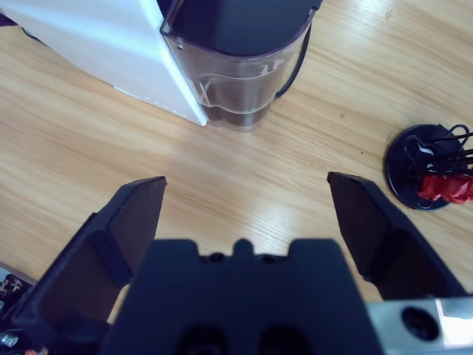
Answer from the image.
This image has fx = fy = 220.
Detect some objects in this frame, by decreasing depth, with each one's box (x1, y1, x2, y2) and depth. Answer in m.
black round base: [384, 124, 460, 211], 0.278 m
red plastic wrapper: [418, 175, 473, 204], 0.218 m
white coffee machine: [0, 0, 321, 129], 0.126 m

